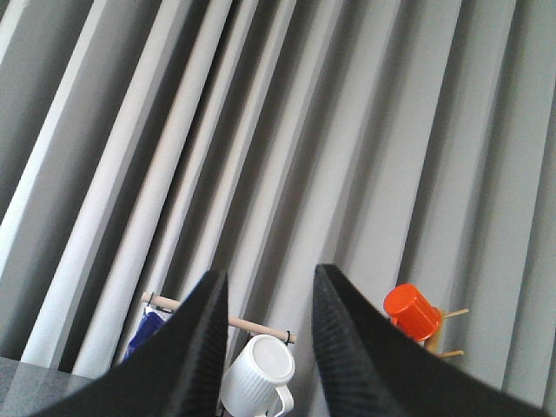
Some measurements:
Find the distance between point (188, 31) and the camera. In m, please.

0.859 meters.

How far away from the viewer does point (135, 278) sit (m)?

0.746 meters.

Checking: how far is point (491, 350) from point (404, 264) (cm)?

26.8 centimeters.

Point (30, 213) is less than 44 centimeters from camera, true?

No.

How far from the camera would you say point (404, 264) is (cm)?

92.8 centimeters.

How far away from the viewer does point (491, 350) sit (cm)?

93.7 centimeters.

